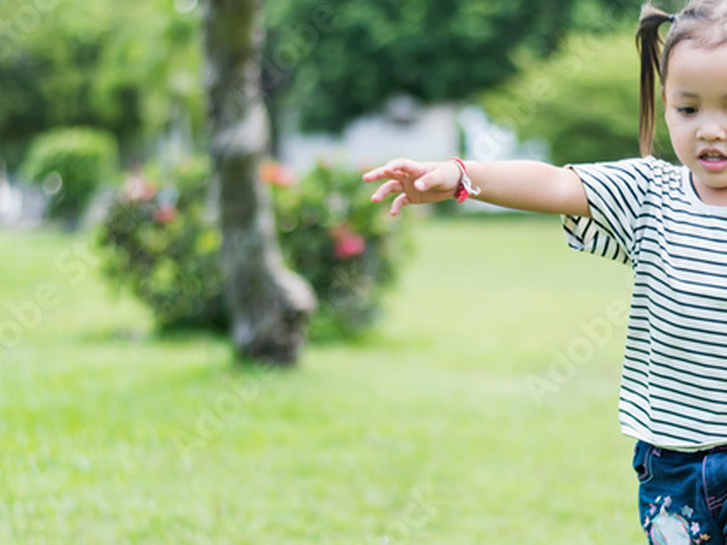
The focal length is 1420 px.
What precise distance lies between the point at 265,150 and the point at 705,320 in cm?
499

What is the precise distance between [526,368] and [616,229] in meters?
5.89

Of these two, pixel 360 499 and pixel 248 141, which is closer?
pixel 360 499

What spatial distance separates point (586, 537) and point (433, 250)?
51.4 feet

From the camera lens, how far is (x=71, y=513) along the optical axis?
4.61m

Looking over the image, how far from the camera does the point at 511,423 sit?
21.2 feet

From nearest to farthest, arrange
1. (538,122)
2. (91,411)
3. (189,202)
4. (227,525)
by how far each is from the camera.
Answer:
1. (227,525)
2. (91,411)
3. (189,202)
4. (538,122)

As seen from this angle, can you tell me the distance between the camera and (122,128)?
36.5 metres

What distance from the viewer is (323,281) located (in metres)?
9.40

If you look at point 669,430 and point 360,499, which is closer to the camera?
point 669,430

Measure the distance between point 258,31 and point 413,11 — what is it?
23684 millimetres

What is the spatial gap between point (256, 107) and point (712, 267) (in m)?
4.77

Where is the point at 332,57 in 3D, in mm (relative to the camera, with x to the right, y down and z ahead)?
(-668, -4723, 31692)

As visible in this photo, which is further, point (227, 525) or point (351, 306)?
point (351, 306)

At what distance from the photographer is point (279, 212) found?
937cm

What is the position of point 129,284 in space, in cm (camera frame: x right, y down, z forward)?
(-154, 8, 946)

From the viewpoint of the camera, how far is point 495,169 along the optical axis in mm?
2451

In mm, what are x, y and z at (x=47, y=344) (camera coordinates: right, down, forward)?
(-1862, 430, 8445)

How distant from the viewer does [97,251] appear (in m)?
9.51

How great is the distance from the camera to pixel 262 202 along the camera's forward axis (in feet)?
23.7

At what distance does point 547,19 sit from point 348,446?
24.6 metres

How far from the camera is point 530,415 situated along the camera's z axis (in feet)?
22.0

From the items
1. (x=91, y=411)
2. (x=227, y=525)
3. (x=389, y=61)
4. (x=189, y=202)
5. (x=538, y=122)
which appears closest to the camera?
(x=227, y=525)
